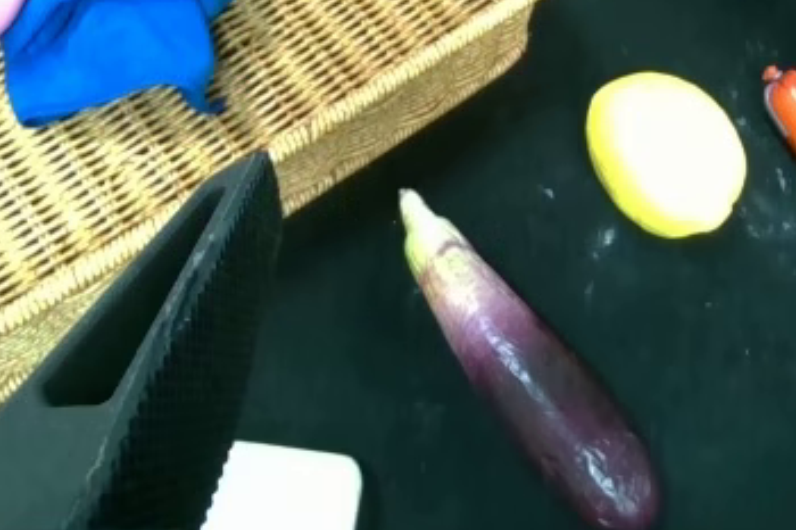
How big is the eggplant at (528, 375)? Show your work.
Actual size ≈ 16.3 cm
Endpoints: (403, 219), (649, 526)
Size in pixels = √((649 − 403)² + (526 − 219)²) = 393 px
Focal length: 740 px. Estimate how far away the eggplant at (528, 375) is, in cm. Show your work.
Depth = focal length × actual size ÷ size in pixels = 740 × 16.3 ÷ 393 = 30.7 cm
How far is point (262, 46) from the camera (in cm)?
35.9
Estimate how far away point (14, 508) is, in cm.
6.4
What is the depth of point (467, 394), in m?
0.32
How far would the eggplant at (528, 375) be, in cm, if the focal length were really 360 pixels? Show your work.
Depth = focal length × actual size ÷ size in pixels = 360 × 16.3 ÷ 393 = 14.9 cm
